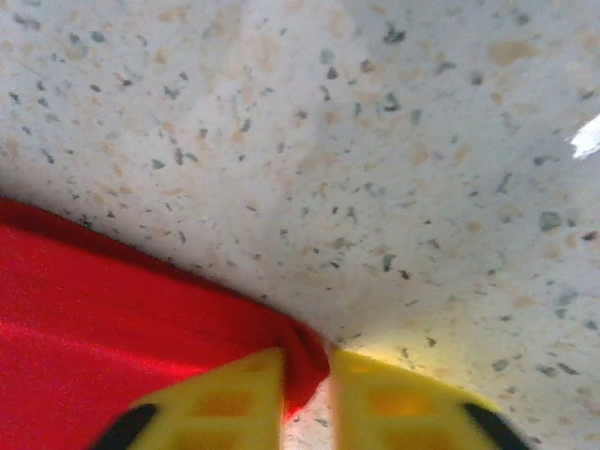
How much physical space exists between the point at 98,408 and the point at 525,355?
0.404 feet

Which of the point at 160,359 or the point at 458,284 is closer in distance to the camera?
the point at 458,284

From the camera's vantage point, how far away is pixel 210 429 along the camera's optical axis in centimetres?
5.9

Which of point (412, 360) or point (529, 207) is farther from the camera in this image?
point (412, 360)

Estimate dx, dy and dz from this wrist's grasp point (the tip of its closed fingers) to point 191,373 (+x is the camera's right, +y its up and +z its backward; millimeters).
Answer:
(-30, -3, -2)

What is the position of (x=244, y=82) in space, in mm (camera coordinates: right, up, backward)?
(-9, 24, -60)

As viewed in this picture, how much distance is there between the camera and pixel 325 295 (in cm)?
8.0

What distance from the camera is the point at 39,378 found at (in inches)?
4.50

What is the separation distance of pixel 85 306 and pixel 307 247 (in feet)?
0.198

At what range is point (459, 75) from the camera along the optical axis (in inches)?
2.02

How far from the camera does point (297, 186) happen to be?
2.67 inches

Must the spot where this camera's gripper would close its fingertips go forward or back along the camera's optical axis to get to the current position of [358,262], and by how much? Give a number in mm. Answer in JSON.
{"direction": "back", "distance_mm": 20}

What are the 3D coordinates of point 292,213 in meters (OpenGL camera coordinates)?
(-0.002, 0.003, -0.071)

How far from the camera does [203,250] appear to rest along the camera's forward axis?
0.083 meters

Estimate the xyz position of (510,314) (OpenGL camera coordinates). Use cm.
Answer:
(4.0, -1.6, -6.9)

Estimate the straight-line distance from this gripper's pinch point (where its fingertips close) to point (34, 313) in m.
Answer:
0.072

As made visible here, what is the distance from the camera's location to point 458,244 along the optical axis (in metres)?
0.065

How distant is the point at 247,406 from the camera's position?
0.221 ft

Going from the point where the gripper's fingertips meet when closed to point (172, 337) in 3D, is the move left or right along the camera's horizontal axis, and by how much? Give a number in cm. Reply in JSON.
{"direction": "left", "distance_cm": 3.4}

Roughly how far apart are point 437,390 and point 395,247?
0.091 ft

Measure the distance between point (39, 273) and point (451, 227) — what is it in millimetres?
95

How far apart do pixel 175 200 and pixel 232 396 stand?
0.136 ft

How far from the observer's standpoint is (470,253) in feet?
0.213

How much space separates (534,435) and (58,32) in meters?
0.130
